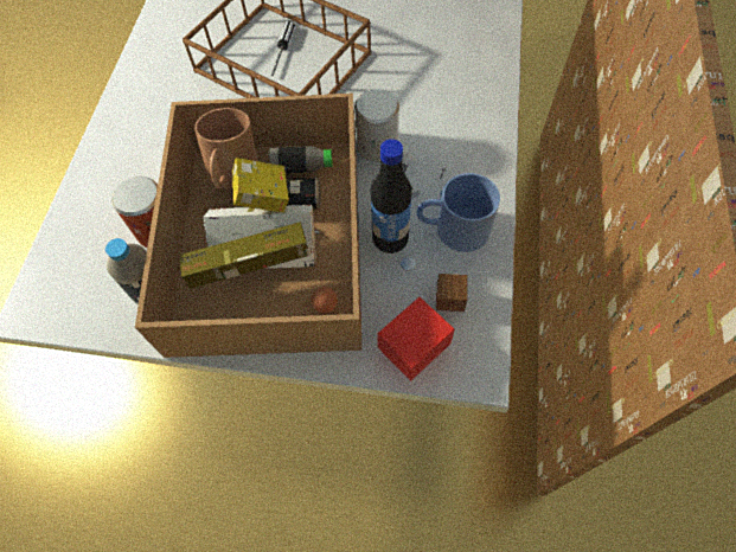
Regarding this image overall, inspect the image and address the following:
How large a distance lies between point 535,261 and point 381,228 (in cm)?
88.5

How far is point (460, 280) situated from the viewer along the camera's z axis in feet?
2.973

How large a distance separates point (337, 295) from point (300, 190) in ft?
0.602

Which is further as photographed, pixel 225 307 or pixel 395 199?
pixel 225 307

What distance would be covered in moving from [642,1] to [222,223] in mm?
794

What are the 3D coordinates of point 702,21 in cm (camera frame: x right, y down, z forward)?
(43.5, -33.1, 78.5)

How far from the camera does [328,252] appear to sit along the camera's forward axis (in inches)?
38.55

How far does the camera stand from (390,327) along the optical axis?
2.810 feet

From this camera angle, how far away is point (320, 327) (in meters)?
0.821

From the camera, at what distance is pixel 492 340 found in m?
0.908

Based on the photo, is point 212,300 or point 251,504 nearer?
point 212,300

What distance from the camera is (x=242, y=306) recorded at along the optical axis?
3.085ft

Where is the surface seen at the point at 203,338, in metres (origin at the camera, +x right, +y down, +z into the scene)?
(-0.230, 0.087, 0.842)

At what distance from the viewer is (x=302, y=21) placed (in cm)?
121.5

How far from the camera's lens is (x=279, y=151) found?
40.19 inches

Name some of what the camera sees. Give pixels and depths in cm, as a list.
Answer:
- block (452,293): 89.7 cm
- box (415,338): 84.8 cm
- bottle (390,200): 84.9 cm

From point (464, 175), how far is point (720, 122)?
34.6cm
